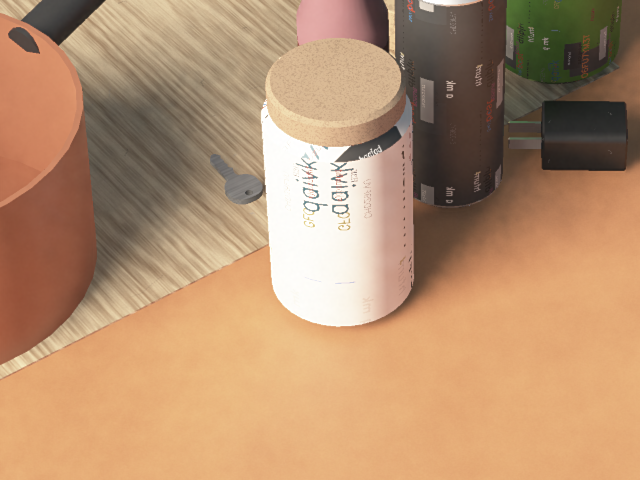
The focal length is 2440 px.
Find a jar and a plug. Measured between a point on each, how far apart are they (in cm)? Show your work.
Jar: at (339, 181), depth ≈ 108.4 cm
Plug: at (577, 135), depth ≈ 121.4 cm
Gap in the image plane ≈ 12.2 cm
Depth gap = 121.4 − 108.4 = 13.0 cm
Distance = √(gap in the image plane² + depth gap²) = √(12.2² + 13.0²) = 17.8 cm
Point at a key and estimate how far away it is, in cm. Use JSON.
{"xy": [237, 184], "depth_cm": 122.4}
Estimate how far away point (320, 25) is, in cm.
116.8
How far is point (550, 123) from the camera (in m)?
1.220
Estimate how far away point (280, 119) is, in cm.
107.9
